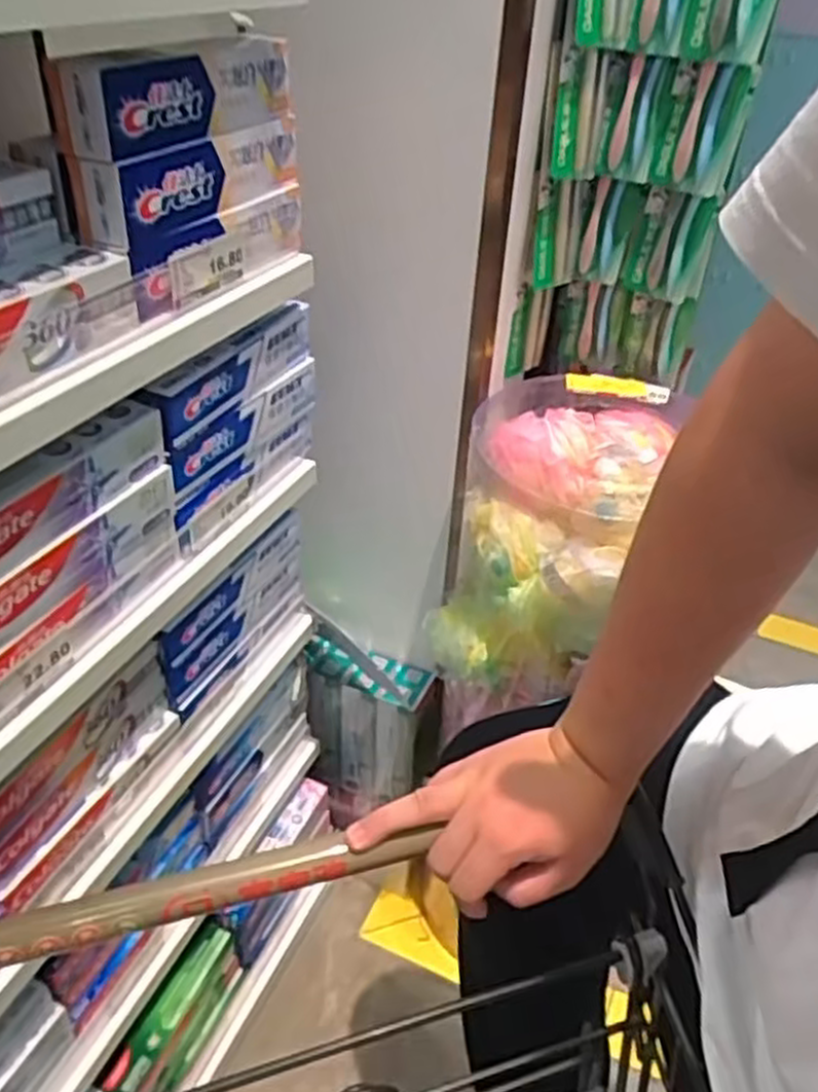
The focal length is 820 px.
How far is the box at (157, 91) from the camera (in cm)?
61.8
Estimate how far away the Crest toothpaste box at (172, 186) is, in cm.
65.2
